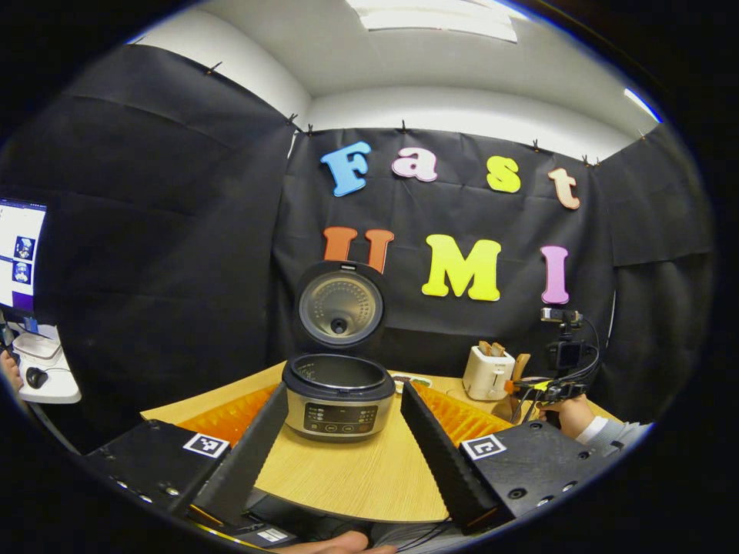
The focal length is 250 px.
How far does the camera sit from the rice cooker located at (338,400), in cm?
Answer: 37.4 cm.
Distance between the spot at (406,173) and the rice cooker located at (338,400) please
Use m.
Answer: 1.092 m.
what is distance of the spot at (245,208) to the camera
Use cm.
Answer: 96.2 cm.
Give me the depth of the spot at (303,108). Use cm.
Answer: 162.4 cm.
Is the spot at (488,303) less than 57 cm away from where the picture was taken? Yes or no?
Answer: No.
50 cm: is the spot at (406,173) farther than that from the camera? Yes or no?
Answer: Yes.
